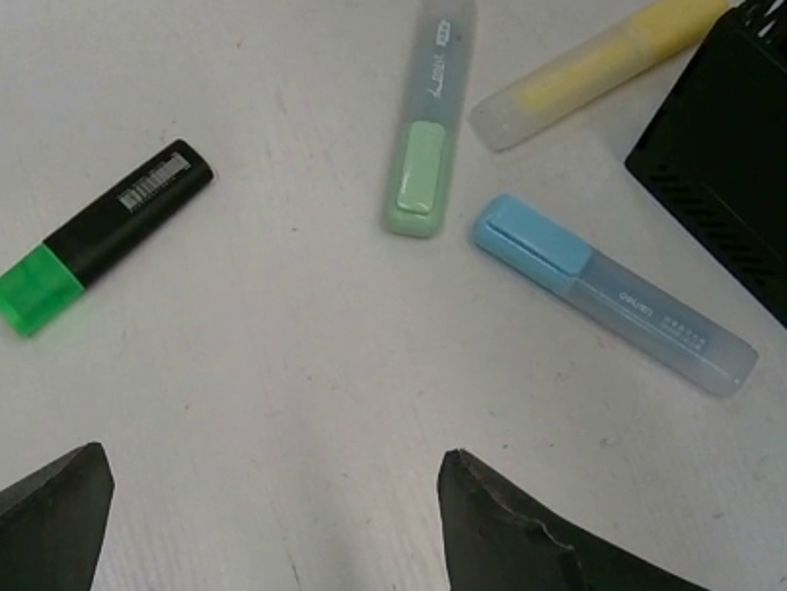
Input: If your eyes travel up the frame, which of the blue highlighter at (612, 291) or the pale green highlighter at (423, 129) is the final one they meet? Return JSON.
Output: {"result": "the pale green highlighter"}
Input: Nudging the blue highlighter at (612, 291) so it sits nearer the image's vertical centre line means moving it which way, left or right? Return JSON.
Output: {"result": "left"}
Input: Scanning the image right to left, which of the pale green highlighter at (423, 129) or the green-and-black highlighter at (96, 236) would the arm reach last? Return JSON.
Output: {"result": "the green-and-black highlighter"}
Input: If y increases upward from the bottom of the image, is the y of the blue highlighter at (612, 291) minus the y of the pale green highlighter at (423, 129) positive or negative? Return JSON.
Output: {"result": "negative"}
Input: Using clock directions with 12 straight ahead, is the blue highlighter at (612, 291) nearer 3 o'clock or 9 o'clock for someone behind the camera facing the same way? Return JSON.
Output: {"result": "3 o'clock"}
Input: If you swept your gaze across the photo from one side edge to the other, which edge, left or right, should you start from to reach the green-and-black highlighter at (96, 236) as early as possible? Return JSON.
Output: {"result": "left"}
